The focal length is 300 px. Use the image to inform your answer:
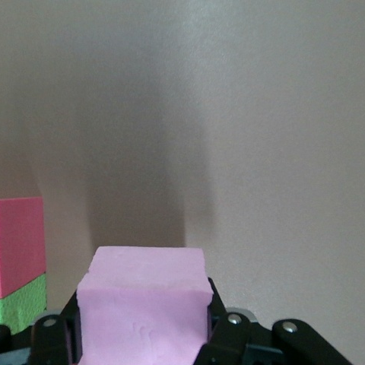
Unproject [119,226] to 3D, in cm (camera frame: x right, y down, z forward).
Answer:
(-4.9, 3.5, 22.7)

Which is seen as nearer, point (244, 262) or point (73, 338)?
point (73, 338)

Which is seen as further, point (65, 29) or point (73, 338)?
point (65, 29)

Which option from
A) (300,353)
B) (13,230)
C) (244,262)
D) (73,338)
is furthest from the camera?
(244,262)

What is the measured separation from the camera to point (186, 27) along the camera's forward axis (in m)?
0.232

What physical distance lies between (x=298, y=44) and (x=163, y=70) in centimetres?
10.6

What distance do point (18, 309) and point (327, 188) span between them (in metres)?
0.234

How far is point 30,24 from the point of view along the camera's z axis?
233 millimetres

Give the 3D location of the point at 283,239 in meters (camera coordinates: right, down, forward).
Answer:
(0.076, 0.043, 0.226)

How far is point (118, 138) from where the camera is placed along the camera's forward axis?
0.752ft

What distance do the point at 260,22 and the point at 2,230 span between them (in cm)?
23.7

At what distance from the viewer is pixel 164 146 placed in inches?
9.01

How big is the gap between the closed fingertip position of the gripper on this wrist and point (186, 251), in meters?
0.031

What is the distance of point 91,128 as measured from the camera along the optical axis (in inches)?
9.04

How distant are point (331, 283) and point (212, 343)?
0.168m

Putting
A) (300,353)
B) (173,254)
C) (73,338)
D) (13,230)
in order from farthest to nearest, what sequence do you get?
(13,230) > (173,254) > (73,338) > (300,353)

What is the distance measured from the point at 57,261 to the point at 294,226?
18.5cm

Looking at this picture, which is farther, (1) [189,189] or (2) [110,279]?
(1) [189,189]

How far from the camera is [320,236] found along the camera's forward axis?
22.6 centimetres

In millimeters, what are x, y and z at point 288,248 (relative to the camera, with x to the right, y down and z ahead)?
(80, 50, 226)

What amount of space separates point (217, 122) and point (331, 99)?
0.089m

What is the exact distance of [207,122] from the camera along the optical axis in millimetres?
230

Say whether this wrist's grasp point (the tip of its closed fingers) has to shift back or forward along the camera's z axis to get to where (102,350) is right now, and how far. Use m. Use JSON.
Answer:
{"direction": "back", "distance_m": 0.038}

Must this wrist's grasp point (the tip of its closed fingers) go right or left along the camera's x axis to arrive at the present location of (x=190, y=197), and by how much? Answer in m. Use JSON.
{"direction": "right", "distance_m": 0.025}

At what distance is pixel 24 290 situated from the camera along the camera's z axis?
0.634 feet

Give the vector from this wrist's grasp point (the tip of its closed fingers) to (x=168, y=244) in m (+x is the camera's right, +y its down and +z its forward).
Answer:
(0.008, -0.013, 0.063)

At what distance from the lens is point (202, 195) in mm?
227
